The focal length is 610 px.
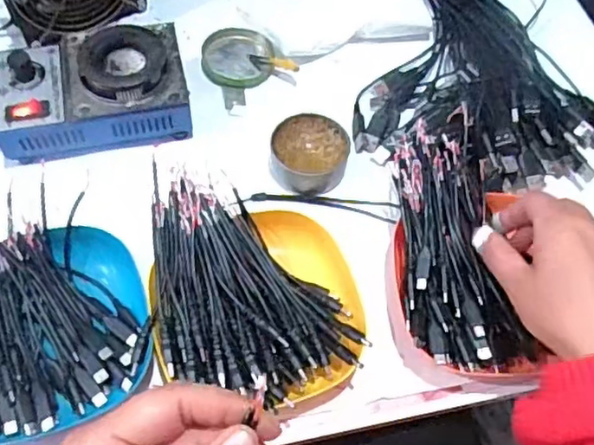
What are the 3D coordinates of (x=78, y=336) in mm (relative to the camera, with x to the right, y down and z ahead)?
(-148, 77, 411)

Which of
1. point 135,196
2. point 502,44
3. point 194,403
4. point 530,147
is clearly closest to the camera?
point 194,403

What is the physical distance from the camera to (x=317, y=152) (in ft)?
1.63

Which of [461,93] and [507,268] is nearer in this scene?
[507,268]

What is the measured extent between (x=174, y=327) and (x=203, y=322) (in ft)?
0.06

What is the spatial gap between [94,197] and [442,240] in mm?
246

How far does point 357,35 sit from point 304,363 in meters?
0.33

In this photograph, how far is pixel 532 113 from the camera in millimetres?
503

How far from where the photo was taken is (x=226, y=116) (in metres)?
0.53

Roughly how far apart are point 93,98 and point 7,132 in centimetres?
7.0

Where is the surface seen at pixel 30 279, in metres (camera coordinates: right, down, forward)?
(-0.185, 0.039, 0.423)

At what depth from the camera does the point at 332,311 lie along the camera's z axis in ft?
1.40

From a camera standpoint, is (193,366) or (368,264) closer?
(193,366)

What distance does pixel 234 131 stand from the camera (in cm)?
51.8

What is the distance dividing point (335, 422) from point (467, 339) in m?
0.10

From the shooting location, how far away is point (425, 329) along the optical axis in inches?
16.09

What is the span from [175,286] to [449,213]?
0.655 ft

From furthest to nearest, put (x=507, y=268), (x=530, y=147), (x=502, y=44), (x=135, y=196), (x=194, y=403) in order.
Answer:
(x=502, y=44), (x=530, y=147), (x=135, y=196), (x=507, y=268), (x=194, y=403)

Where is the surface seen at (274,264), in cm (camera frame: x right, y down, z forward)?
(-1.6, 3.0, 43.6)

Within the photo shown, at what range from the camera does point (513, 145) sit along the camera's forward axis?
0.48m

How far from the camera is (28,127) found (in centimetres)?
47.0

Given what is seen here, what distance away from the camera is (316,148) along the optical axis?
497 millimetres

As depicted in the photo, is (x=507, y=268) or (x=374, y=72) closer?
(x=507, y=268)
